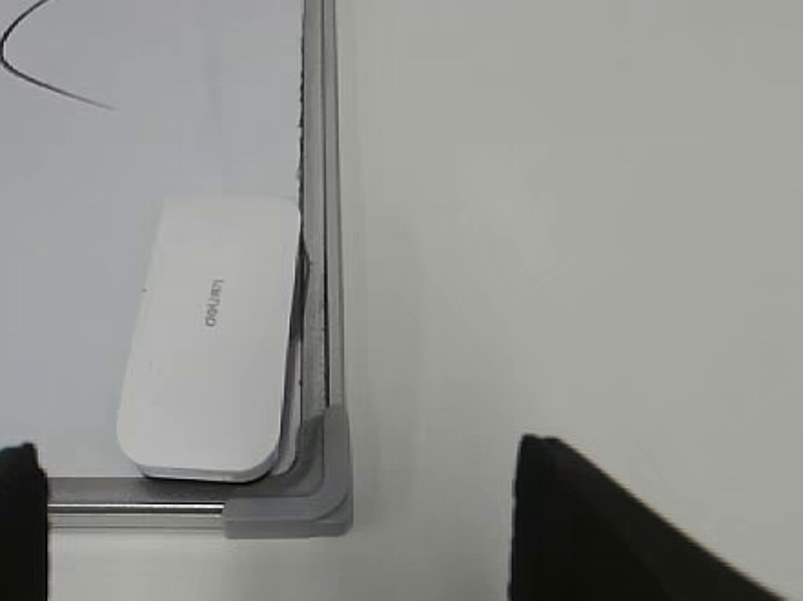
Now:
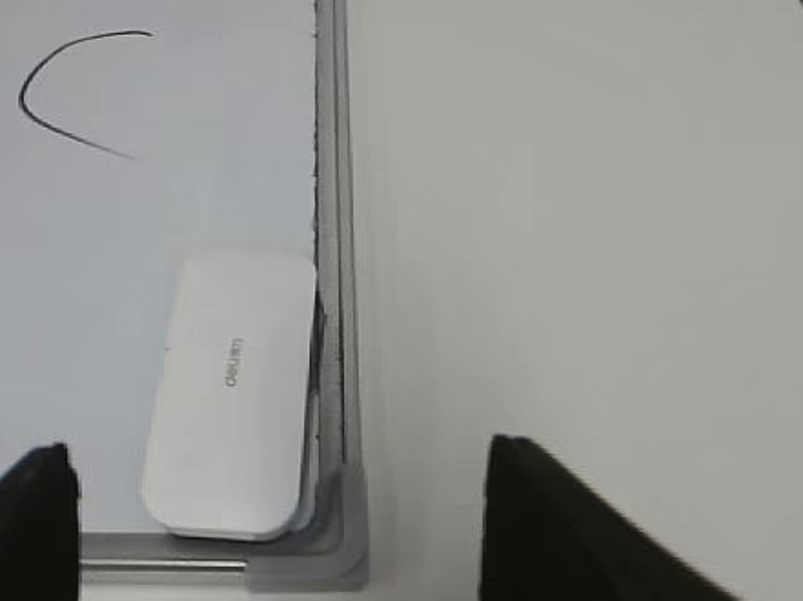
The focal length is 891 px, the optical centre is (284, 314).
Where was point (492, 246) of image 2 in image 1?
[481, 195]
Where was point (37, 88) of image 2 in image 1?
[15, 41]
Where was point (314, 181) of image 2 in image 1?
[299, 131]
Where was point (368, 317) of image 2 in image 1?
[353, 265]
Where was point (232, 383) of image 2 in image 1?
[212, 323]
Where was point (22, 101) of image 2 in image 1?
[0, 53]
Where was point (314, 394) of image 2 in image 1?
[296, 339]
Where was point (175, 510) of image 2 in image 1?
[148, 451]
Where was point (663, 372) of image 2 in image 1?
[656, 318]
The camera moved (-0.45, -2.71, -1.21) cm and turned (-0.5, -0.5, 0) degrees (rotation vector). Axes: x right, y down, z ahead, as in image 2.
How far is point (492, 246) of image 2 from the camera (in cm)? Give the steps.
Match in image 1: (481, 195)
Lens distortion: small
Corrected for the turn = (481, 195) rotated by (0.5, 0.5, 0) degrees = (489, 187)
Disparity in y = 187 - 246 = -59 px
Pixels from centre = 187 - 314 = -127 px
Depth = (focal length * move down - pixels from centre * move ahead) / disparity = (891 * (-2.71) - (-127) * (-1.21)) / (-59) = (-2414.61 - 153.67) / (-59) = -2568.28 / (-59) = 43.5 cm
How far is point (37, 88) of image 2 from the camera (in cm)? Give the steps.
Match in image 1: (15, 41)
Lens distortion: small
Corrected for the turn = (15, 41) rotated by (0.5, 0.5, 0) degrees = (23, 33)
Disparity in y = 33 - 88 = -55 px
Pixels from centre = 33 - 314 = -281 px
Depth = (focal length * move down - pixels from centre * move ahead) / disparity = (891 * (-2.71) - (-281) * (-1.21)) / (-55) = (-2414.61 - 340.01) / (-55) = -2754.62 / (-55) = 50.1 cm
